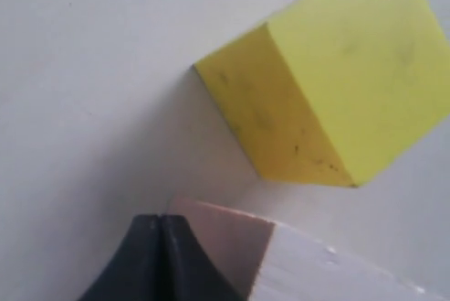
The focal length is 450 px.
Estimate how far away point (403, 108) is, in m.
0.150
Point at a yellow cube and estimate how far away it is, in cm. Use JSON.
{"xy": [331, 87], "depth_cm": 14.3}
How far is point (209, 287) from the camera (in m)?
0.082
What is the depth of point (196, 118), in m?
0.193
